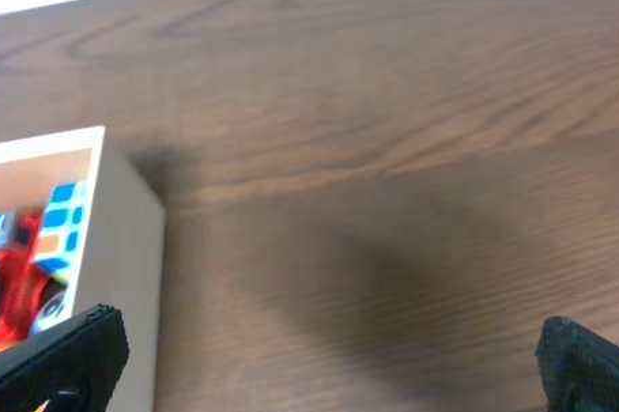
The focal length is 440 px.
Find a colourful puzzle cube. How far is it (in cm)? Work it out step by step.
Position in the image: (61, 234)
Opposite edges: (50, 274), (74, 184)
Apparent size = √((74 - 50)² + (274 - 184)²) = 93 px
Physical size ≈ 6.0 cm
Distance = focal length · physical size / apparent size = 440 · 6.0 / 93 = 28.4 cm
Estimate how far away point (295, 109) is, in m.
0.402
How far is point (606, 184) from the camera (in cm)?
33.0
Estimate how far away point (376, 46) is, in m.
0.441
